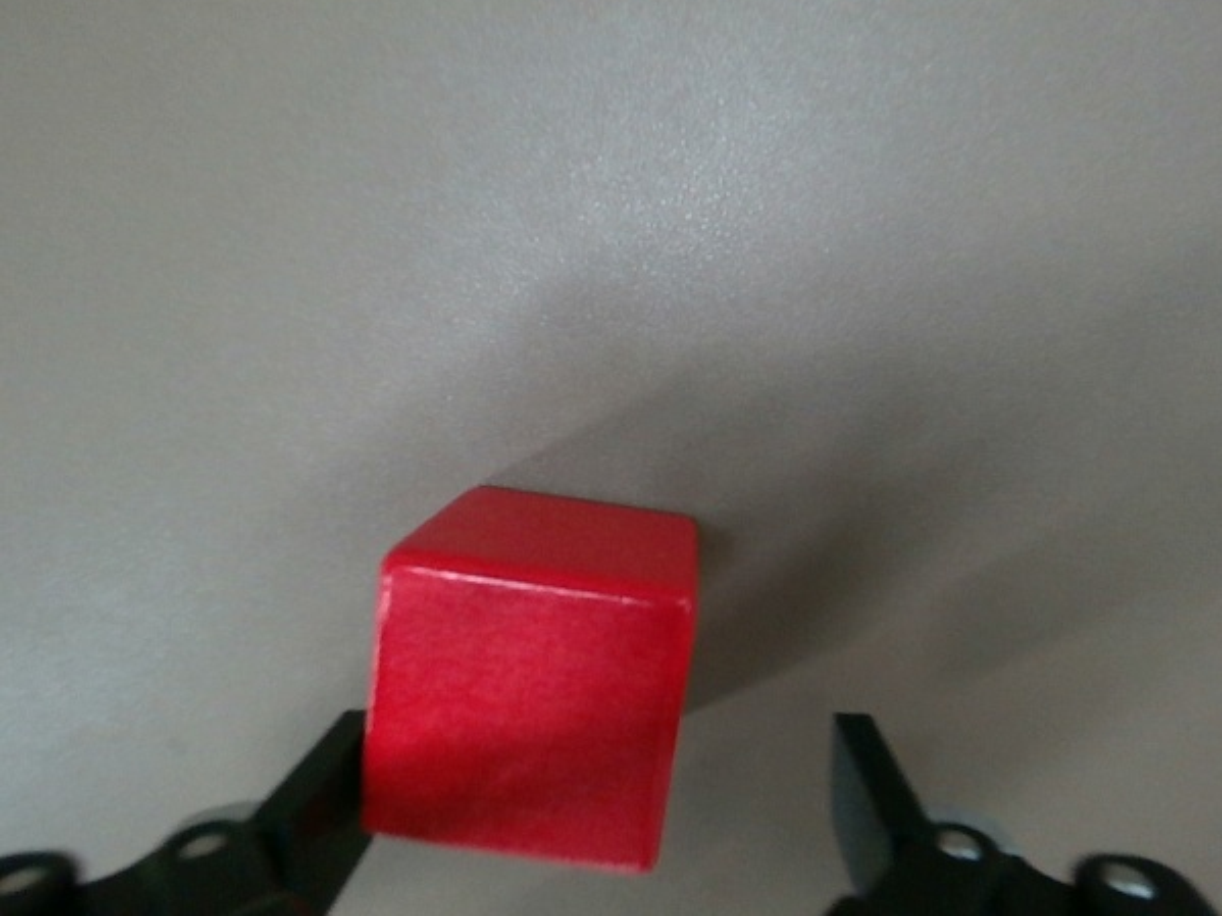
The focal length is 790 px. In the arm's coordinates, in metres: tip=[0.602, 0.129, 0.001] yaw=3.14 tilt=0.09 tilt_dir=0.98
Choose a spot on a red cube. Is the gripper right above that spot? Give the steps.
Red cube: pixel (537, 611)
Going straight down, the gripper lands at: (609, 734)
Gap right in the picture ≈ -0.005 m
Gap up in the picture ≈ 0.043 m
Picture right, in the arm's axes = (cos(yaw), sin(yaw)) = (cos(3.14), sin(3.14)) = (-1.000, 0.002)
Picture up, in the arm's axes = (-sin(yaw), cos(yaw)) = (-0.002, -1.000)
Move = gap right · picture right + gap up · picture up = -0.005 · (-1.000, 0.002) + 0.043 · (-0.002, -1.000) = (0.005, -0.043) m
New position = tip + move = (0.602, 0.129) + (0.005, -0.043) = (0.607, 0.086) m
Distance to move = √(0.005² + (-0.043)²) = 0.043 m
Lined up (within 0.02 m)? 0.043 ≥ 0.02, so no
